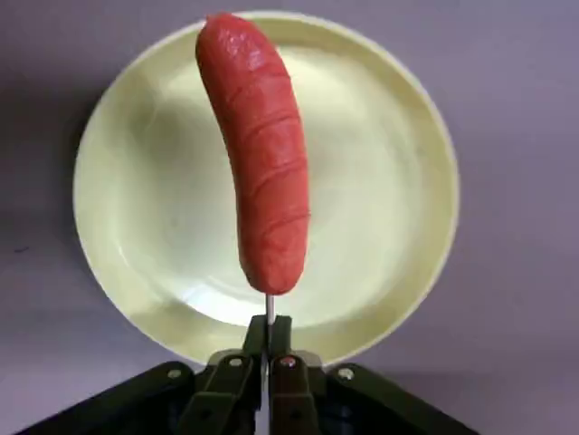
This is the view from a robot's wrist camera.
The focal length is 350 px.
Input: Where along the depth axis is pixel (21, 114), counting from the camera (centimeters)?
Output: 16.1 centimeters
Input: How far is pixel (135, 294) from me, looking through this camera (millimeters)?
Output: 187 millimeters
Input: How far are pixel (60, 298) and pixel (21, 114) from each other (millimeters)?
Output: 100 millimeters
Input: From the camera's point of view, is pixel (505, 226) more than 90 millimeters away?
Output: yes
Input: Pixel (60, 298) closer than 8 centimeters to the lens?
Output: no
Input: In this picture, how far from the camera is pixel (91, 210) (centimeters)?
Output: 16.8 centimeters
